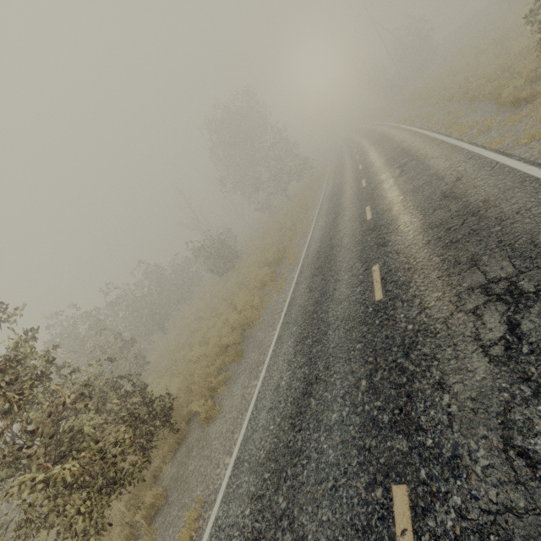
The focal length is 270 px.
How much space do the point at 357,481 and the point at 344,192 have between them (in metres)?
15.4

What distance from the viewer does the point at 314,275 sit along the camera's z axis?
9.91 metres

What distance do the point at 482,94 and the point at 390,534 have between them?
16.1 metres

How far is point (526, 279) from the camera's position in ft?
12.7

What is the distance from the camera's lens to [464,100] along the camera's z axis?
45.3ft

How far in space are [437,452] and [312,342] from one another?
12.0ft

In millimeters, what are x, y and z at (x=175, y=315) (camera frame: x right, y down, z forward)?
(-10261, 4880, 29188)

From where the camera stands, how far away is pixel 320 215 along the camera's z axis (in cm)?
1681

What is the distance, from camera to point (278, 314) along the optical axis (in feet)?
33.2

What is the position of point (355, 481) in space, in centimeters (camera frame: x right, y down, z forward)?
(107, 267, 342)

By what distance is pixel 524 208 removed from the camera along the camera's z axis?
4.98m

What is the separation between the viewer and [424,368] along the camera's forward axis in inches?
154

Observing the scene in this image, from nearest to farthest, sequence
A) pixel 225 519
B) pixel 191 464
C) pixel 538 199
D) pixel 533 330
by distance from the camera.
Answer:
pixel 533 330
pixel 225 519
pixel 538 199
pixel 191 464

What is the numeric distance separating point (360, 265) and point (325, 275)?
157cm

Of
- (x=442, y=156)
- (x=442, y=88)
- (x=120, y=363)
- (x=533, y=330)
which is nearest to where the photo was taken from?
(x=533, y=330)

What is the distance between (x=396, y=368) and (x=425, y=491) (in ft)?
5.36

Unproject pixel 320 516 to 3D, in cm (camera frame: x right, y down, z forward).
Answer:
(63, 310, 341)

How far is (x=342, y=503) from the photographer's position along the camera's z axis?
3.34 metres

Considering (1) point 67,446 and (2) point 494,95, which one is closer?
(1) point 67,446

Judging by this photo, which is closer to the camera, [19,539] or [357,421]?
[357,421]

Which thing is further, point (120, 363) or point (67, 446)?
point (120, 363)

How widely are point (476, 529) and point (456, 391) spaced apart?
1.34 m

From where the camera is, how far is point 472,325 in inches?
153
